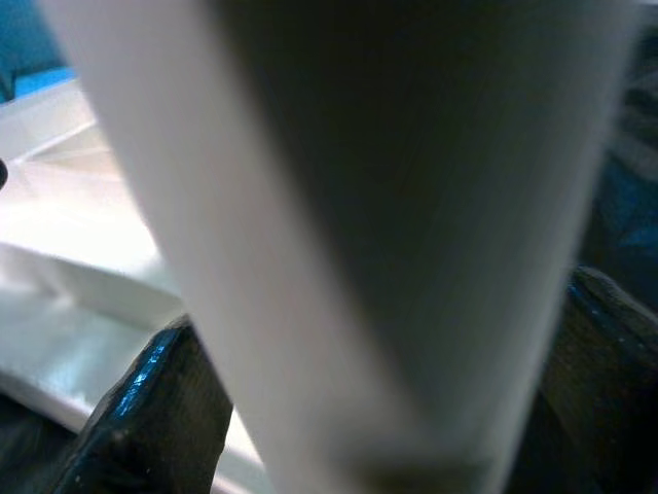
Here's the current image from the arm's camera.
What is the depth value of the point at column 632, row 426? Approx. 59mm
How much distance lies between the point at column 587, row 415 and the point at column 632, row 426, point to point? Approx. 7mm
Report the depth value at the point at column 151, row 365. Approx. 66mm
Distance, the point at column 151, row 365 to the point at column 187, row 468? Approx. 18mm
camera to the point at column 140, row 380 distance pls Approx. 64mm
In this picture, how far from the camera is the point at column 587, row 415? Approx. 65mm
